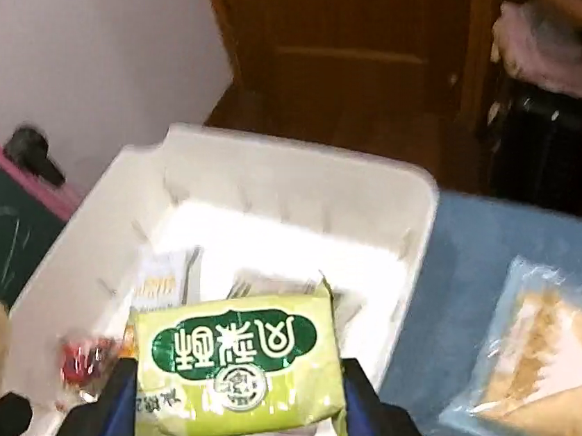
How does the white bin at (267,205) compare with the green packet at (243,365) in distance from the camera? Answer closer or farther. Farther
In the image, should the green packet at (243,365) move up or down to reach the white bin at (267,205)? Up
